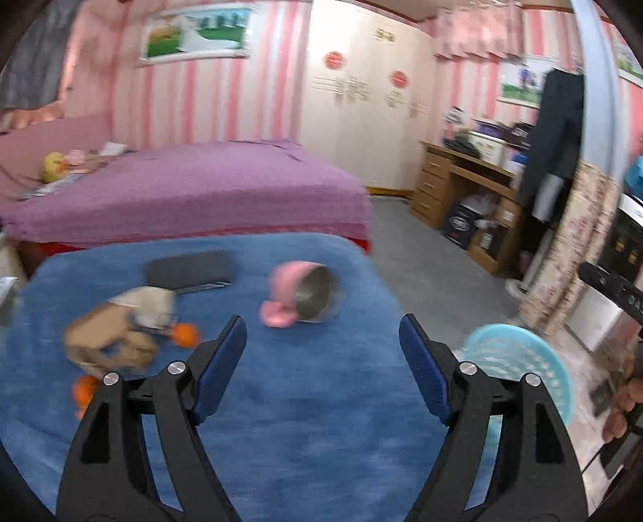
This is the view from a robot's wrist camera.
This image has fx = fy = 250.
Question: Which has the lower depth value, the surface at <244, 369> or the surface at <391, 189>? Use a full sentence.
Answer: Of the surface at <244, 369> and the surface at <391, 189>, the shallower in depth is the surface at <244, 369>.

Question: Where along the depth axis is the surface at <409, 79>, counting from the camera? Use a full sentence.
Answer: Looking through the camera, the surface at <409, 79> is about 2.10 m away.

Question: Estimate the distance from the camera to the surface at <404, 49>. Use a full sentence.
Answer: Judging by eye, the surface at <404, 49> is 1.90 m from the camera.

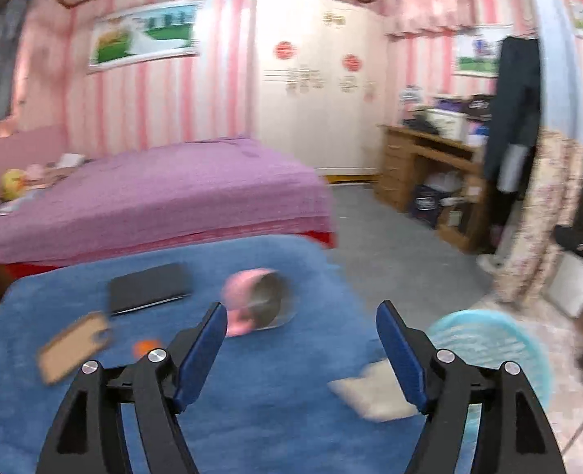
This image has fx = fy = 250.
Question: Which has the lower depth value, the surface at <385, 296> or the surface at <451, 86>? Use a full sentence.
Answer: Of the surface at <385, 296> and the surface at <451, 86>, the shallower in depth is the surface at <385, 296>.

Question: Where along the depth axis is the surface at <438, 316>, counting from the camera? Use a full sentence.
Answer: Looking through the camera, the surface at <438, 316> is about 0.98 m away.

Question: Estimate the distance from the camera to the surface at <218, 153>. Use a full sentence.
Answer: Judging by eye, the surface at <218, 153> is 1.61 m from the camera.

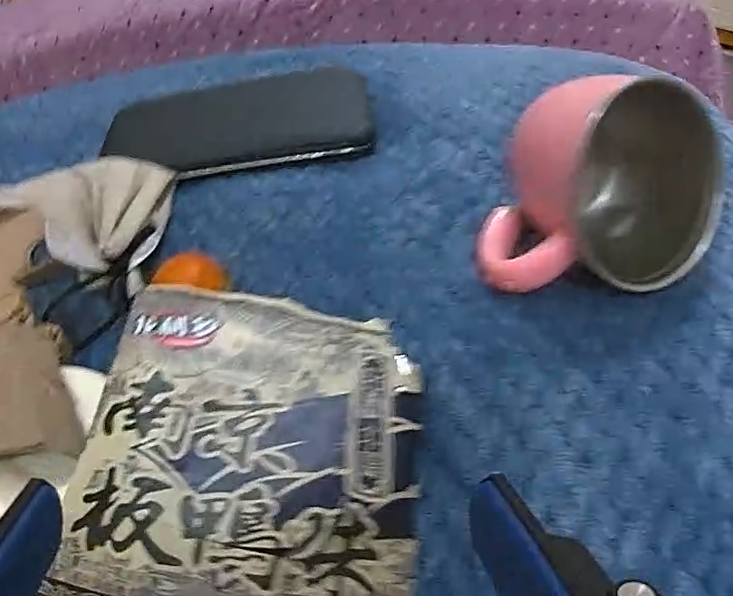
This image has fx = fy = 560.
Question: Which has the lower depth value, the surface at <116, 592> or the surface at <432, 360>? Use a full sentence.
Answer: Of the surface at <116, 592> and the surface at <432, 360>, the shallower in depth is the surface at <116, 592>.

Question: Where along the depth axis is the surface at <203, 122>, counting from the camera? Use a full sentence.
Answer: Looking through the camera, the surface at <203, 122> is about 0.29 m away.

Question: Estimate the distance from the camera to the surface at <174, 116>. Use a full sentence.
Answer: Judging by eye, the surface at <174, 116> is 0.30 m from the camera.

